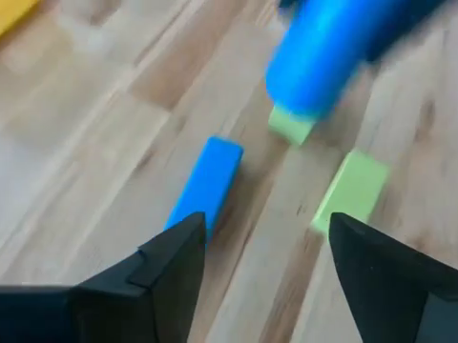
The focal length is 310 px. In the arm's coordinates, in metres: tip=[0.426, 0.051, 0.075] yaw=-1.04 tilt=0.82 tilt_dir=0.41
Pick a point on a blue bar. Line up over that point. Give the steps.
Blue bar: pixel (208, 182)
Spot straight below the gripper: (244, 269)
Offset right in the image ≈ -0.024 m
Offset up in the image ≈ 0.049 m
Image right, in the arm's axes = (cos(yaw), sin(yaw)) = (cos(-1.04), sin(-1.04)) = (0.506, -0.862)
Image up, in the arm's axes = (-sin(yaw), cos(yaw)) = (0.862, 0.506)
Move = offset right · image right + offset up · image up = -0.024 · (0.506, -0.862) + 0.049 · (0.862, 0.506) = (0.030, 0.045) m
Goal = tip + move = (0.426, 0.051) + (0.030, 0.045) = (0.456, 0.096) m
Length of the move = √(0.030² + 0.045²) = 0.054 m
Lined up before moving (within 0.02 m)? 0.054 ≥ 0.02, so no
